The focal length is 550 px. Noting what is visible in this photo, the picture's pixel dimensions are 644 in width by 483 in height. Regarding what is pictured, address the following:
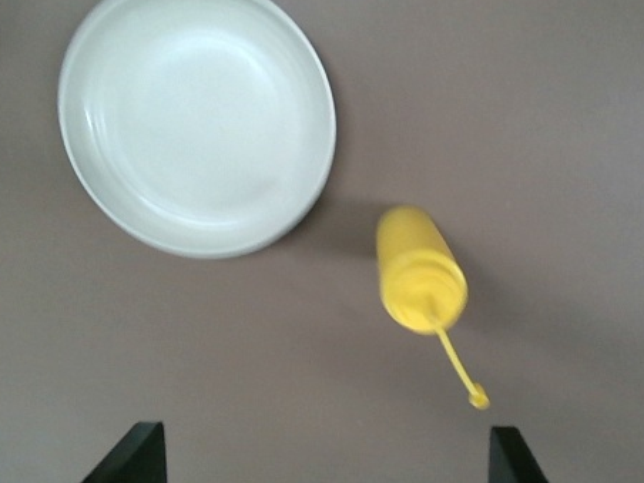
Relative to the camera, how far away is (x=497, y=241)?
442 mm

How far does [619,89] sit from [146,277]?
408 mm

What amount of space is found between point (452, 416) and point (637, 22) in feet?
1.18

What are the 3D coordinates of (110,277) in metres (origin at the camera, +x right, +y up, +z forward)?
(-0.175, -0.030, 0.474)

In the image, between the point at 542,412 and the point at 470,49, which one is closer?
the point at 470,49

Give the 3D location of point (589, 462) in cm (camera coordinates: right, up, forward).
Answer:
(25.0, -20.7, 49.5)

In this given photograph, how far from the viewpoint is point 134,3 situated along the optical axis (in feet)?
1.28

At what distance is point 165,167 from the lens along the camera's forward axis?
0.44 m

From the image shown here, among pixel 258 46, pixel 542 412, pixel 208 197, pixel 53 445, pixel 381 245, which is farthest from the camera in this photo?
pixel 53 445

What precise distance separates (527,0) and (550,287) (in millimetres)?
228

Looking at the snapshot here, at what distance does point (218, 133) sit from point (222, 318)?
0.512 ft

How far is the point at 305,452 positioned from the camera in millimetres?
510

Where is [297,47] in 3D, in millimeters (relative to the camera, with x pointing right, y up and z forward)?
(-17, 138, 393)

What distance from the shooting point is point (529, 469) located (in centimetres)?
11.9

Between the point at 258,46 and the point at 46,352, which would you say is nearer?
the point at 258,46

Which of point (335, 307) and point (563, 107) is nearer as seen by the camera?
point (563, 107)

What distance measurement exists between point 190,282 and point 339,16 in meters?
0.24

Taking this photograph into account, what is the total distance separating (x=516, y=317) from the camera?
45.8 cm

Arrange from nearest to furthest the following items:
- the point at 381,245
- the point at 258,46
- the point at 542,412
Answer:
the point at 381,245
the point at 258,46
the point at 542,412

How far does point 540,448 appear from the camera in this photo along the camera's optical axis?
0.49 m

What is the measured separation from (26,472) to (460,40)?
0.54 m

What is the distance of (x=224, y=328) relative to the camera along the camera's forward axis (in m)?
0.48

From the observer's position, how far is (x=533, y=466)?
0.12 meters
